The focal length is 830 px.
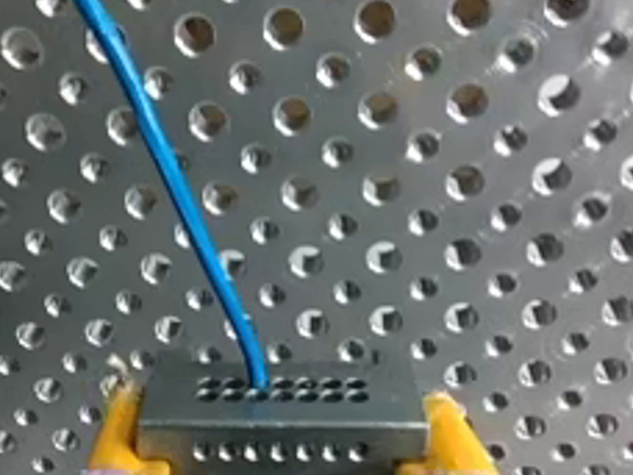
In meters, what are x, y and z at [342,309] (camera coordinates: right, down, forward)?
(0.007, 0.019, 0.224)

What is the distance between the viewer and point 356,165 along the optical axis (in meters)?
0.202

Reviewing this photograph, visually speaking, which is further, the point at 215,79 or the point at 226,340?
the point at 226,340

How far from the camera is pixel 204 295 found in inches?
8.89

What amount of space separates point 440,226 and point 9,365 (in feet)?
0.427

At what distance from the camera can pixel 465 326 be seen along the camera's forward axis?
228mm

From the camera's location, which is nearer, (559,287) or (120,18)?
(120,18)

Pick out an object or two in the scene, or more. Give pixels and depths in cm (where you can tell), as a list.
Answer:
- grey connector block (279, 423): 11.2 cm
- perforated table (584, 212): 20.9 cm
- blue cable (159, 143)

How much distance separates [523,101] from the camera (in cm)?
19.4

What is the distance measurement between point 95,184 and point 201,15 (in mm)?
51

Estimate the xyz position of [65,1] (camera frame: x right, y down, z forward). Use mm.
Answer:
(-55, -52, 185)

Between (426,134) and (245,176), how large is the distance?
4.4cm

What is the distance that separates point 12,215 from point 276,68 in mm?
79

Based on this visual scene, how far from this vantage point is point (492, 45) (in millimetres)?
188

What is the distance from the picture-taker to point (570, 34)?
18.6 centimetres

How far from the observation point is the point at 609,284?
21.8 centimetres

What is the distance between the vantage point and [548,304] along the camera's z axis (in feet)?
0.733
